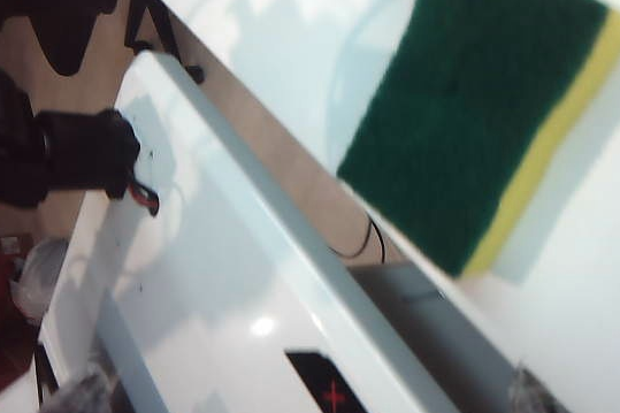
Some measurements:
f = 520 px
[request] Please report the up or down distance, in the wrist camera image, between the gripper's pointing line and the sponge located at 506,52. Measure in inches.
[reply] Nudge it 1.0 inches up.
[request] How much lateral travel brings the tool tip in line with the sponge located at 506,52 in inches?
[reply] Around 2.1 inches right.
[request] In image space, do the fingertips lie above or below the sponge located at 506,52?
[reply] The fingertips appear below the sponge located at 506,52 in the photo.
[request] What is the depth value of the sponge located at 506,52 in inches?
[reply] Looks like 6.8 inches.
